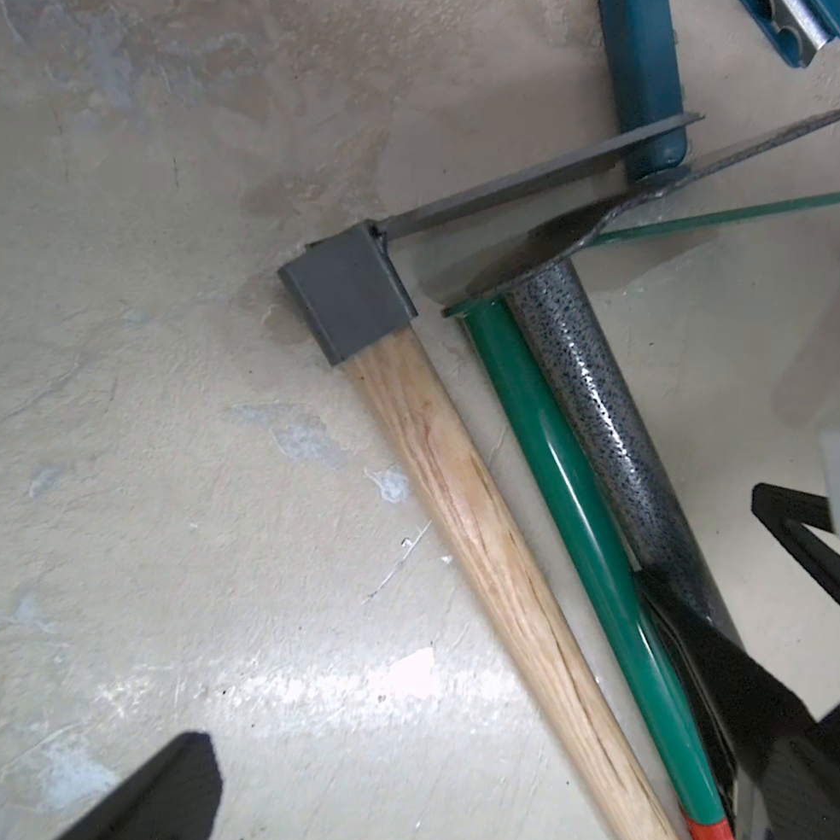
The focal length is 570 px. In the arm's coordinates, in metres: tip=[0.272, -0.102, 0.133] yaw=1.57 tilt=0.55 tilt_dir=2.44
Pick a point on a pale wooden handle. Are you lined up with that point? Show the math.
Pale wooden handle: pixel (408, 400)
Going straight down, the gripper lands at: (380, 574)
Offset right in the picture ≈ 0.005 m
Offset up in the picture ≈ 0.057 m
Picture right, in the arm's axes = (cos(yaw), sin(yaw)) = (cos(1.57), sin(1.57)) = (0.001, 1.000)
Picture up, in the arm's axes = (-sin(yaw), cos(yaw)) = (-1.000, 0.001)
Move = offset right × picture right + offset up × picture up = 0.005 × (0.001, 1.000) + 0.057 × (-1.000, 0.001) = (-0.057, 0.005) m
Goal = tip + move = (0.272, -0.102) + (-0.057, 0.005) = (0.215, -0.097) m
Distance to move = √((-0.057)² + 0.005²) = 0.057 m
Lined up (within 0.02 m)? 0.057 ≥ 0.02, so no
